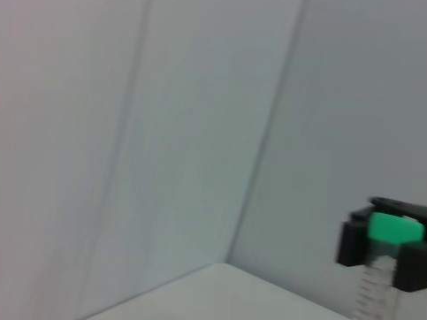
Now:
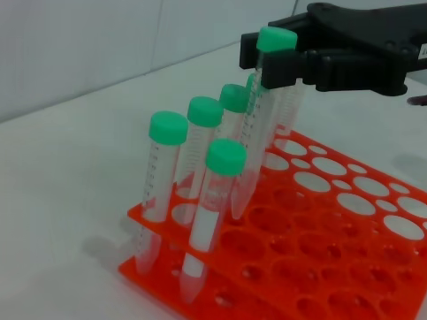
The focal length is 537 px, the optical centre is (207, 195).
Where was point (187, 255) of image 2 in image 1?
out of view
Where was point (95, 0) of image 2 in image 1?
[7, 260]
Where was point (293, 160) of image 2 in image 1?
out of view
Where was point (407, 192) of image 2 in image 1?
out of view
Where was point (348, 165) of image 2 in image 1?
out of view
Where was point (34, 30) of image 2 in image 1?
out of view
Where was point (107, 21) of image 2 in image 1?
[20, 280]
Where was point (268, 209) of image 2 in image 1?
out of view
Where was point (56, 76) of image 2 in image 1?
out of view
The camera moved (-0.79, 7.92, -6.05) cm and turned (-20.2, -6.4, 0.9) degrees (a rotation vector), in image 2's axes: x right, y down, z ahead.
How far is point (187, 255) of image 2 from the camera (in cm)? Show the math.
Match in image 1: out of view, so can't triangulate
Estimated depth: about 31.2 cm
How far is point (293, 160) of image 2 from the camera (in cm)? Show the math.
Match in image 1: out of view, so can't triangulate
Estimated depth: about 42.9 cm
